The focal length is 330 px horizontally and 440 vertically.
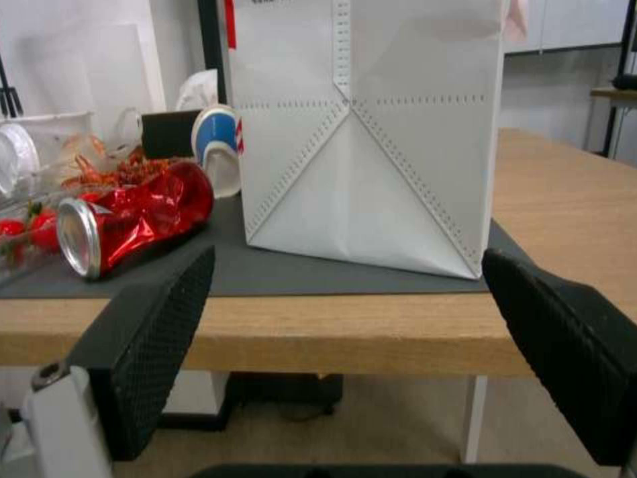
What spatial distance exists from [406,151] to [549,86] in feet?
10.30

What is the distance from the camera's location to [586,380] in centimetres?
7.3

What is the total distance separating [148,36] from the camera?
2.489 ft

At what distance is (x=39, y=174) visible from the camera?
0.46 metres

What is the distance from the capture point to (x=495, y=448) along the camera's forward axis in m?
0.96

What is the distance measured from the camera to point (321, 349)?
17.5cm

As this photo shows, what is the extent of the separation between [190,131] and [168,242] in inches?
18.47

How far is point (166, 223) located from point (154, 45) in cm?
63.4

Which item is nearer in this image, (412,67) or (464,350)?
(464,350)

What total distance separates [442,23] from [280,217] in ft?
0.50

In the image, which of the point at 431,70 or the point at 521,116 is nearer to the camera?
the point at 431,70

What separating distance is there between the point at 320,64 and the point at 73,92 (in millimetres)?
880

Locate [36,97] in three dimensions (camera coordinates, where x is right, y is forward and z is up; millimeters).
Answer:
(-726, 827, 274)

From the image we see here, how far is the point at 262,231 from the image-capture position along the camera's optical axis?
271 millimetres

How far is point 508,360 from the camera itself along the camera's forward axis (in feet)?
0.53

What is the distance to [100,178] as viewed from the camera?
0.44 meters

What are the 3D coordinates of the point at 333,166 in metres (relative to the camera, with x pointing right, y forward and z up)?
(0.010, 0.237, 0.039)

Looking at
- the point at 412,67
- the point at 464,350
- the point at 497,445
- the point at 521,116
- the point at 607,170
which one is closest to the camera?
the point at 464,350

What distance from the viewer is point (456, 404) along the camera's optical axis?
111.2 centimetres

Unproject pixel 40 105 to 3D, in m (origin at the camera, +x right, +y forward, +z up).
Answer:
(-0.721, 0.834, 0.260)

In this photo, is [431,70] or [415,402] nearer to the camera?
[431,70]

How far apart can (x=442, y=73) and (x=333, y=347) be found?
0.13 m

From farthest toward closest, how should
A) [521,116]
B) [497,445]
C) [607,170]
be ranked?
1. [521,116]
2. [497,445]
3. [607,170]
